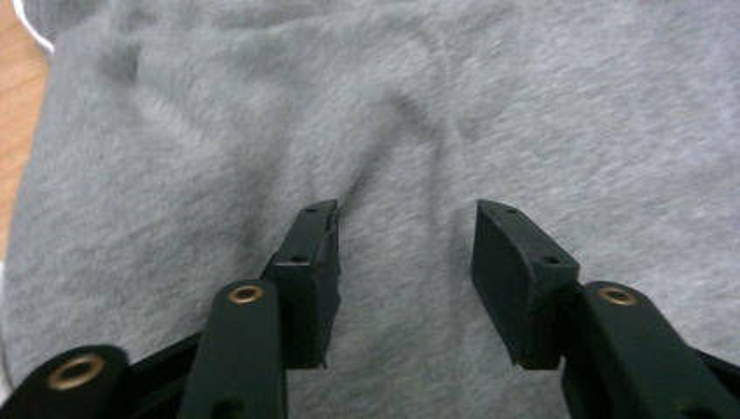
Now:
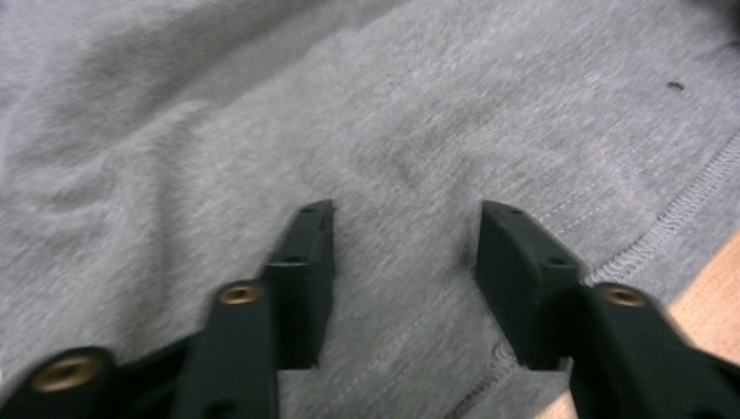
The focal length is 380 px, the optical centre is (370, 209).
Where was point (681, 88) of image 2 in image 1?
out of view
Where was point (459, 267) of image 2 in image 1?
moved
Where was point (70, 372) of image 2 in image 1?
on the gripper
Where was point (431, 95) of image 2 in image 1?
[603, 160]
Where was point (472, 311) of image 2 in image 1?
moved
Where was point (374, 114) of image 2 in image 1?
[538, 179]
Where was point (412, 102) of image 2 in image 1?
[581, 167]
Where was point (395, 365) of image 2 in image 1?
moved
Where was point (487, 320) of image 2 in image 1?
moved
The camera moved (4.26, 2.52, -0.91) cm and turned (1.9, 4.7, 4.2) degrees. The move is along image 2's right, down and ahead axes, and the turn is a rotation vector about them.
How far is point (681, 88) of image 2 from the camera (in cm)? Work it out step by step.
Same point in image 1: out of view, so can't triangulate
Depth by eye ≈ 13.0 cm
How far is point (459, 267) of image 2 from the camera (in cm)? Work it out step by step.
Same point in image 1: it moved, so can't triangulate
Depth by eye ≈ 9.8 cm
